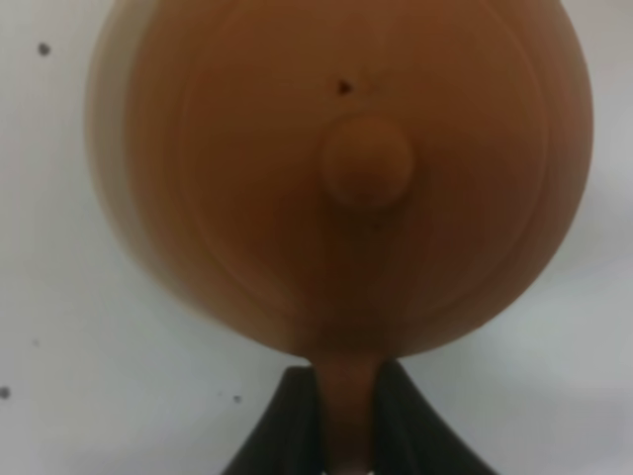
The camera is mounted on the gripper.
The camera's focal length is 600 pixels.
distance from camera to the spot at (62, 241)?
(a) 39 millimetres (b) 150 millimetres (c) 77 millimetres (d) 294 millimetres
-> (b) 150 millimetres
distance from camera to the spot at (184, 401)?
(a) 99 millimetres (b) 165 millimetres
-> (b) 165 millimetres
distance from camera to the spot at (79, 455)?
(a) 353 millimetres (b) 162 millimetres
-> (b) 162 millimetres
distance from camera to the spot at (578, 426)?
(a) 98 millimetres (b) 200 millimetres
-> (b) 200 millimetres
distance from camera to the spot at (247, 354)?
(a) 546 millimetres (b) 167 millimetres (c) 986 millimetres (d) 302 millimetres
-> (b) 167 millimetres
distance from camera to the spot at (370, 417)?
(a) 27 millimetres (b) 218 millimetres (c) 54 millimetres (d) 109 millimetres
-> (d) 109 millimetres
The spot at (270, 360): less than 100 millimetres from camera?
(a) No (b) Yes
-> (a) No
